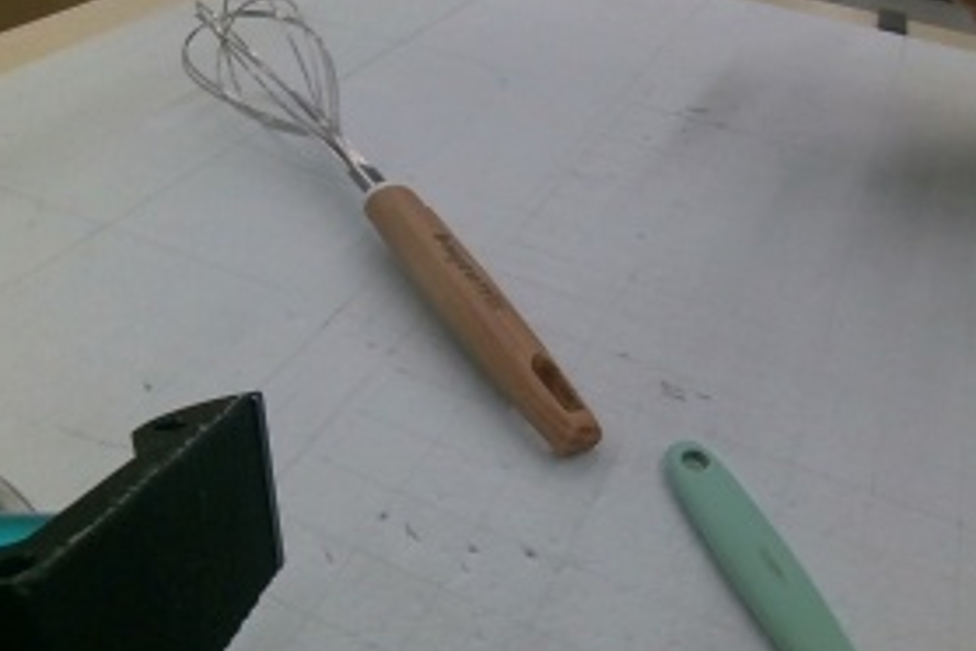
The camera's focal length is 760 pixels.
**Depth-wise, the mint-green plastic spatula handle seen at (767, 575) or the wooden handle seen at (463, 292): which comes first?**
the mint-green plastic spatula handle

**Please work out how wide the wooden handle seen at (463, 292) is.**
18 millimetres

